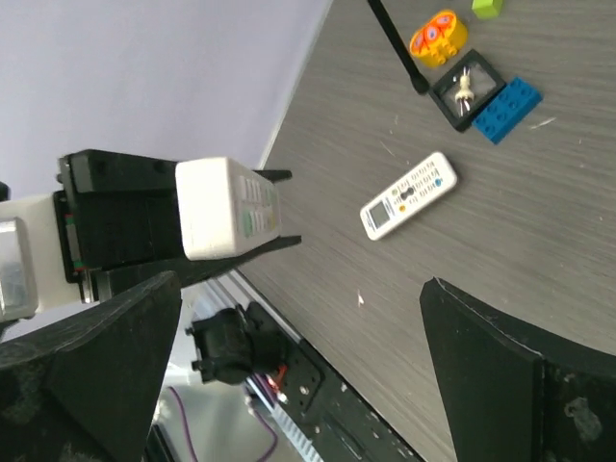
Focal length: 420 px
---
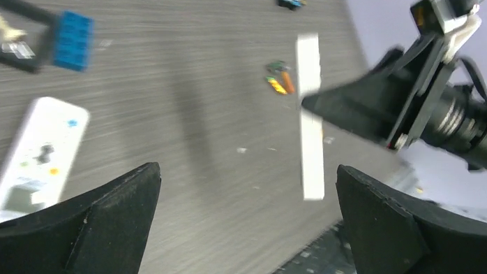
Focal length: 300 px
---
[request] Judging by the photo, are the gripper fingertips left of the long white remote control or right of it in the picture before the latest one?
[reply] left
